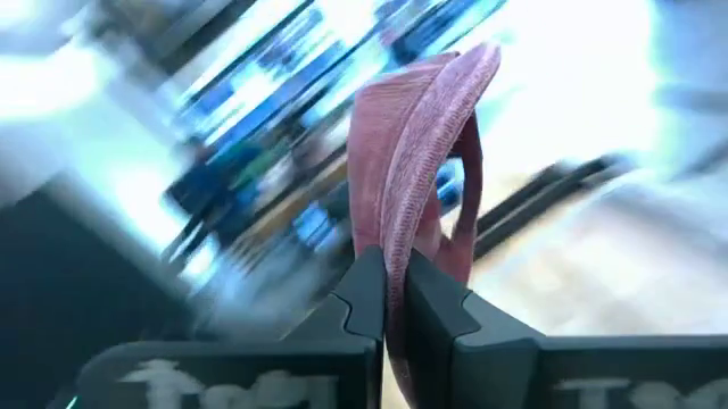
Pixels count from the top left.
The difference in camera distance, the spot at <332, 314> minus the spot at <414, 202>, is -25 millimetres.
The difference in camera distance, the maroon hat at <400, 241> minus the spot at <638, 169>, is -509 millimetres.
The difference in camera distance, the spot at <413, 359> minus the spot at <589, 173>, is -571 millimetres.
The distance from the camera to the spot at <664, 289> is 444 millimetres.
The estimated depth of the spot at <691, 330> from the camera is 399 millimetres.
